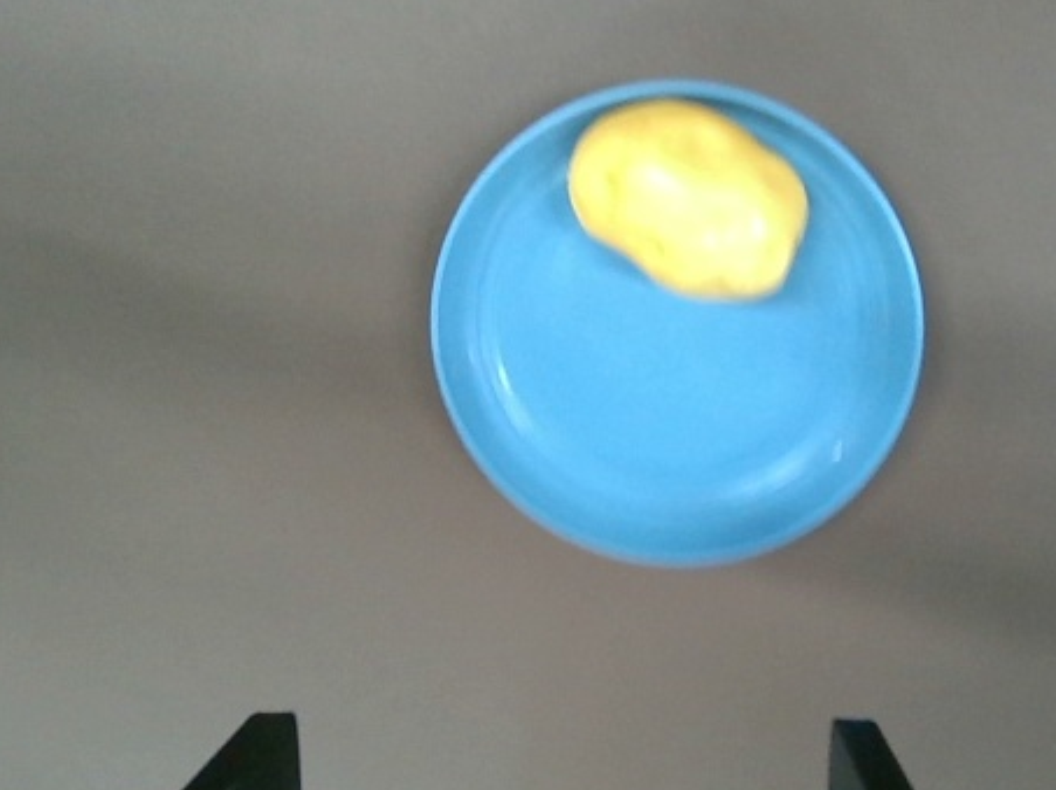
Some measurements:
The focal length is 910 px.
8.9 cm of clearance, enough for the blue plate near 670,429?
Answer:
Nope.
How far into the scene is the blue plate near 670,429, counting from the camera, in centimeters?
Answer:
39.2
